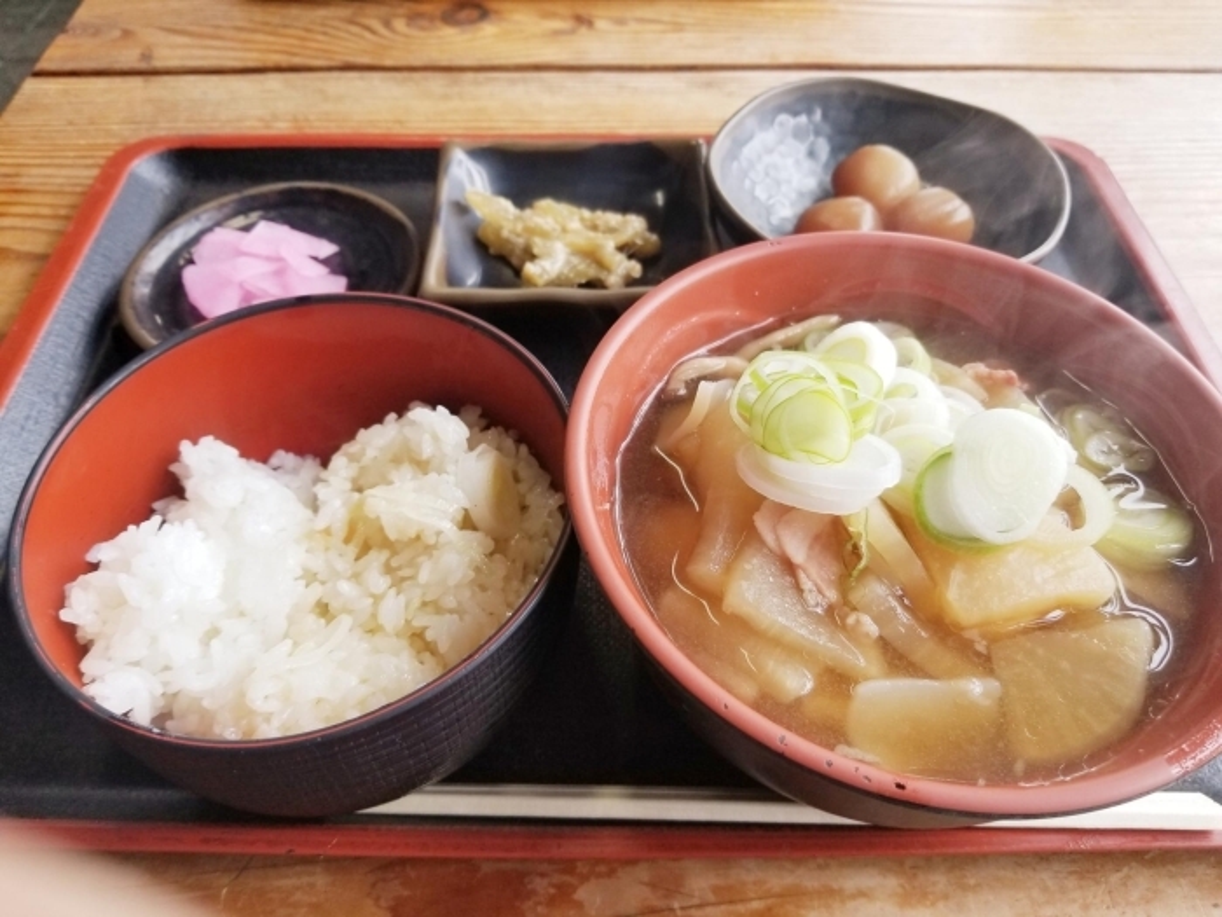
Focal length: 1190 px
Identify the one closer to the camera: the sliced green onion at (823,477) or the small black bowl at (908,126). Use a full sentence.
In the depth comparison of the sliced green onion at (823,477) and the small black bowl at (908,126), the closer one is the sliced green onion.
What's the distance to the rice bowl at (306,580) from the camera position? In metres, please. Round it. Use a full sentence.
Measured from the camera, the rice bowl at (306,580) is 0.27 m away.
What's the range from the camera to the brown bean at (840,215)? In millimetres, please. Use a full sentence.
The camera is separated from the brown bean at (840,215) by 351 mm.
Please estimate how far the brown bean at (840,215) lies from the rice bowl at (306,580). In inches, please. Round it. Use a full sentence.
As the crow flies, the brown bean at (840,215) to the rice bowl at (306,580) is 7 in.
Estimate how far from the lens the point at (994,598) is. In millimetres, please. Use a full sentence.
The camera is separated from the point at (994,598) by 238 mm.
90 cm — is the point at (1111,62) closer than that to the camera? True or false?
True
